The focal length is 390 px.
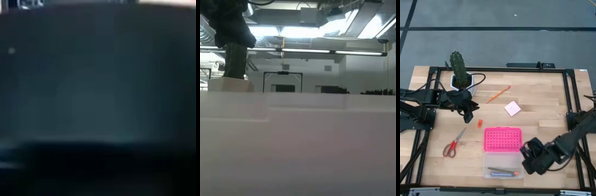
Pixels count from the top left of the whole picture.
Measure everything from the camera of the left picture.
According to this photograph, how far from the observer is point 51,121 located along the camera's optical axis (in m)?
0.04

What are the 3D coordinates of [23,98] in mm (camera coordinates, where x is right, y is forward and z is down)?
(-8, 43, 0)

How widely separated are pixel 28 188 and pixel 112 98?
14 millimetres

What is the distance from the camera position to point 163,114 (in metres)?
0.04

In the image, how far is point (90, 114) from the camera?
4.2 centimetres

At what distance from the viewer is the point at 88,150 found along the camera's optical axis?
1.61 inches

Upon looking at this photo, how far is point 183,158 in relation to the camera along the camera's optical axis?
42mm

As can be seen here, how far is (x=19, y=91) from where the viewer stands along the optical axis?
43 millimetres

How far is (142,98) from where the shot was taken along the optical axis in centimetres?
4.4

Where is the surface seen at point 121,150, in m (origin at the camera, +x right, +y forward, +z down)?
(0.002, 0.041, 0.006)

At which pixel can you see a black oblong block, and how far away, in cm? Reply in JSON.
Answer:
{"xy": [121, 100], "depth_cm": 4.3}

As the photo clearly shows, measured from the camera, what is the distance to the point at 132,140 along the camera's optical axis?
41mm
